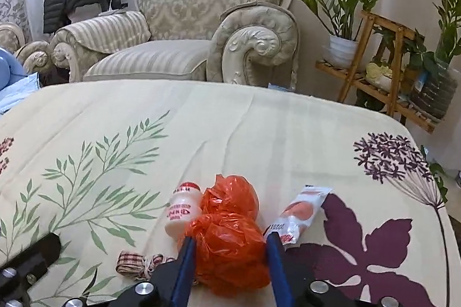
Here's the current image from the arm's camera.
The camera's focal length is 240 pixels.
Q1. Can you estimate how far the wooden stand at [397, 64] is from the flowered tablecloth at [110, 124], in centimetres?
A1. Roughly 85cm in a straight line.

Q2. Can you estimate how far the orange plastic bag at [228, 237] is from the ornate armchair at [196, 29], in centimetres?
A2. Roughly 152cm in a straight line.

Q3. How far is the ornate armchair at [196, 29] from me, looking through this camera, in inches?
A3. Around 50in.

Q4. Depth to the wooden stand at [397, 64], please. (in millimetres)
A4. The depth is 595mm.

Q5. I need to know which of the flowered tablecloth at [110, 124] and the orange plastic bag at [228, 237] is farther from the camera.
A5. the flowered tablecloth

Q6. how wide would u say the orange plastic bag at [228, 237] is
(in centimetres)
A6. It's about 3cm across.

